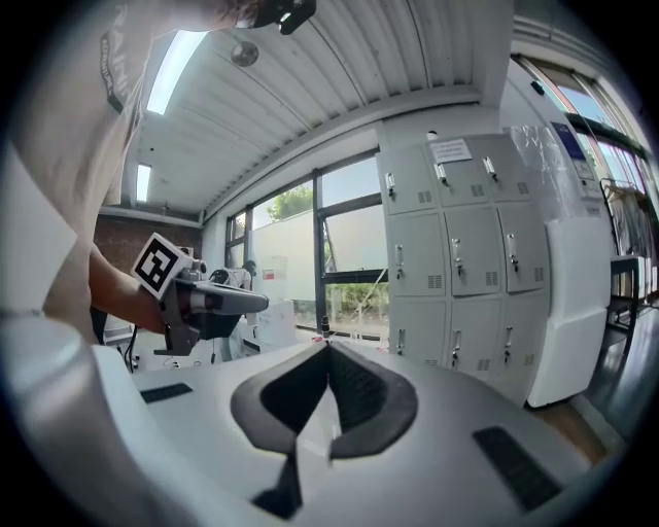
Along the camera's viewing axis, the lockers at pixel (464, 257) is 624 millimeters out.
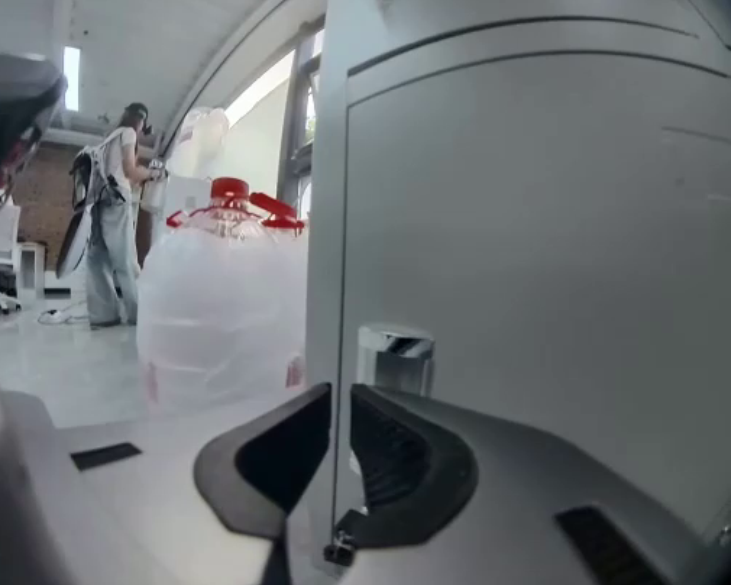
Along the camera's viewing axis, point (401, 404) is 84 millimeters out.
